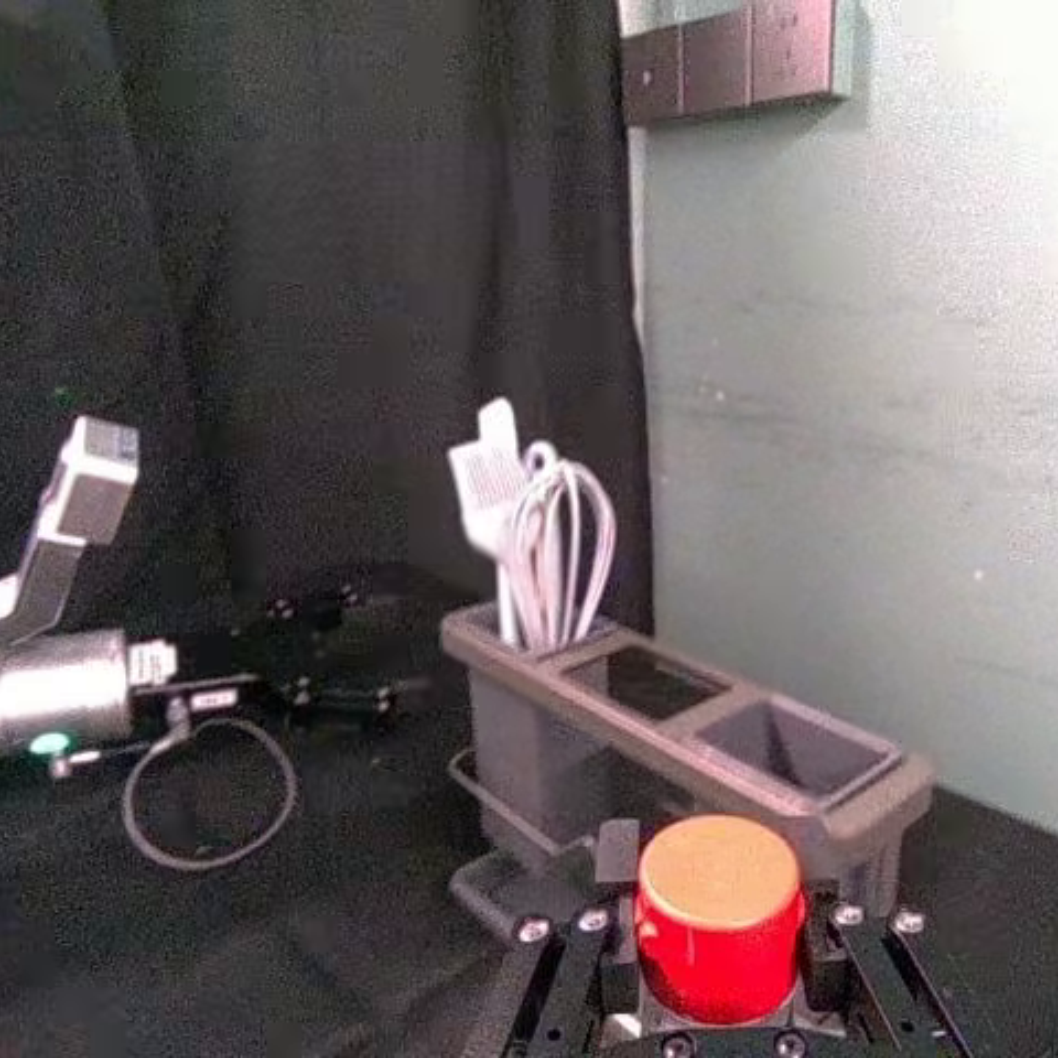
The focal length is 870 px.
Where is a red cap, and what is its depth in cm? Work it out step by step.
Pixel: (719, 924)
Endpoints: (635, 920), (803, 920)
Span in pixels = 803 - 635 = 168 px
True span ≈ 2.5 cm
Distance = focal length × true span / span in pixels = 870 × 2.5 / 168 = 12.9 cm
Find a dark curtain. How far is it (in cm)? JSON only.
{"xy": [369, 287], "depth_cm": 88.7}
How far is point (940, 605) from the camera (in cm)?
86.5
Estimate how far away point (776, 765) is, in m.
0.344
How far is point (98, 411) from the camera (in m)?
0.765
